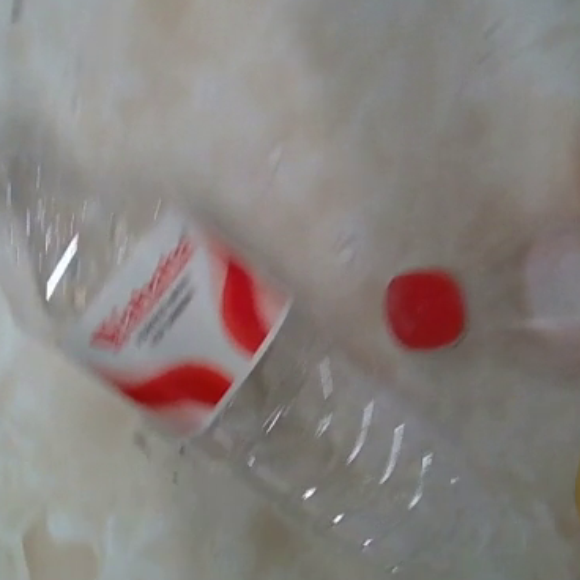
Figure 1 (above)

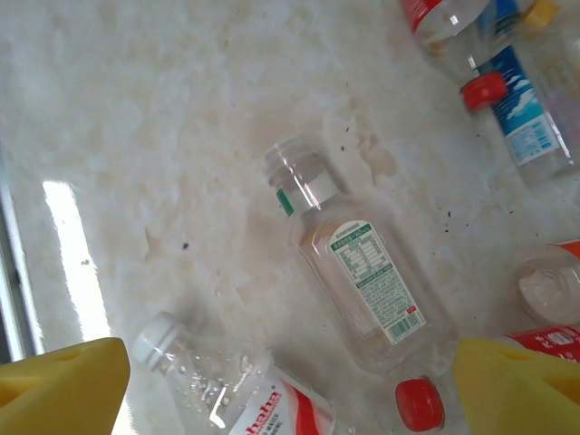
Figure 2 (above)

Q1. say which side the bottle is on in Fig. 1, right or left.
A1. left

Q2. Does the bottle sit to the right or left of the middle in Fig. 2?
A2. right

